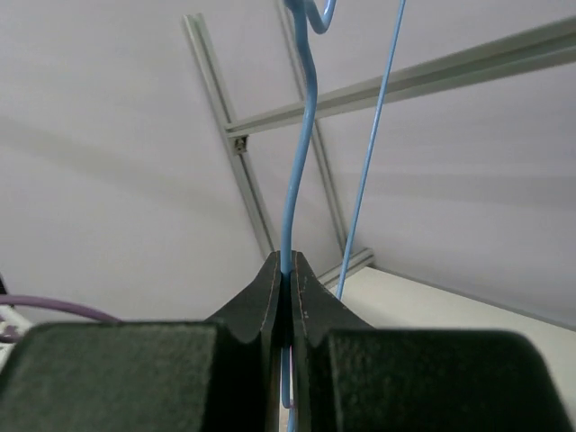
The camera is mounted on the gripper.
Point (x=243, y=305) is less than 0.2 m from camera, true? yes
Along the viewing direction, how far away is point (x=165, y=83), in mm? 782 mm
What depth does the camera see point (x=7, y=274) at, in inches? 26.6 in
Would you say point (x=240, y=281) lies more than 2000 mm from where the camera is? no
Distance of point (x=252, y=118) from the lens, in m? 0.670 m
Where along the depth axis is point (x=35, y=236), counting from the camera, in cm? 69.2 cm
